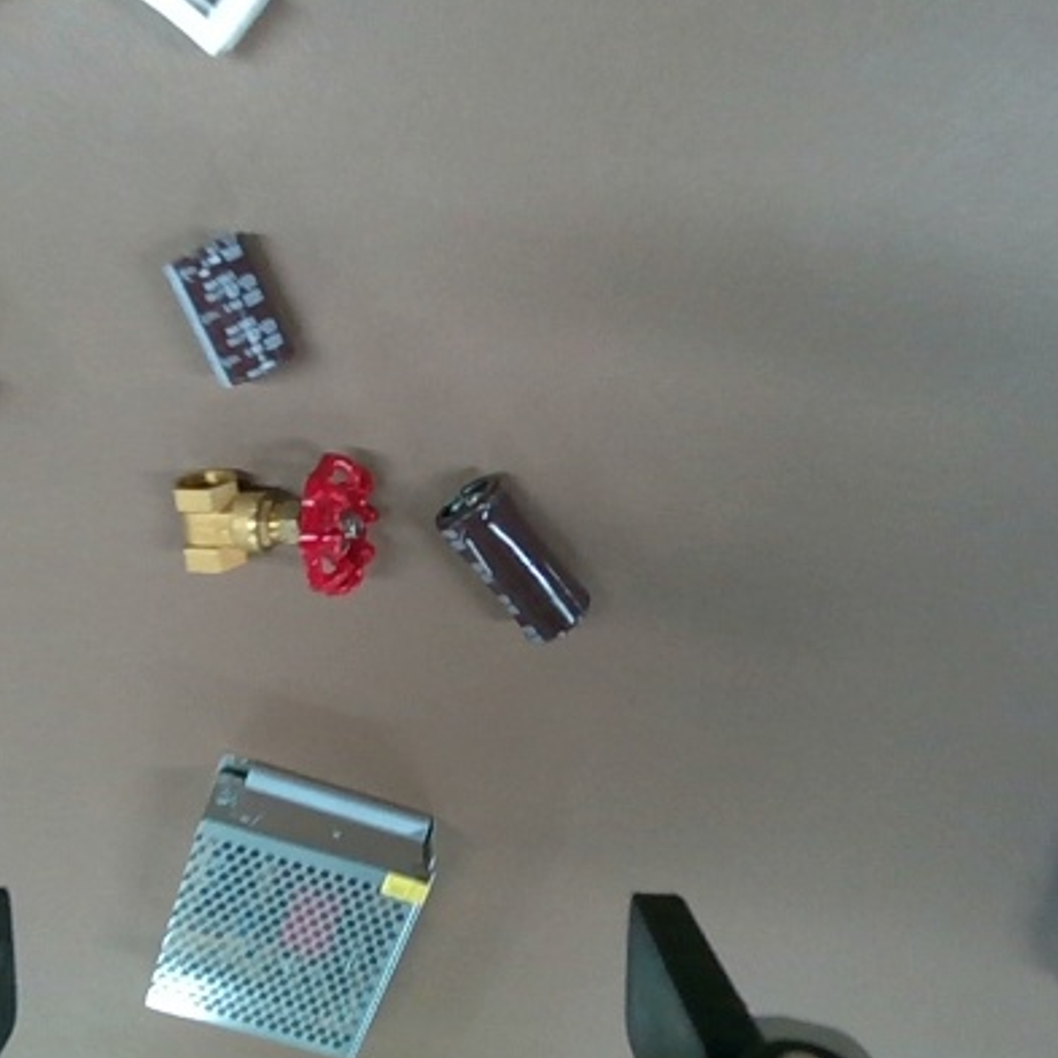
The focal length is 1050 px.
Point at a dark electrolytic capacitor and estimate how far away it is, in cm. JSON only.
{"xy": [515, 555], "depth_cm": 38.1}
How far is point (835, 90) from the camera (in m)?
0.338
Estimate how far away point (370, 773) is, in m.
0.454
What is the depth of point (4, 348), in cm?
38.7
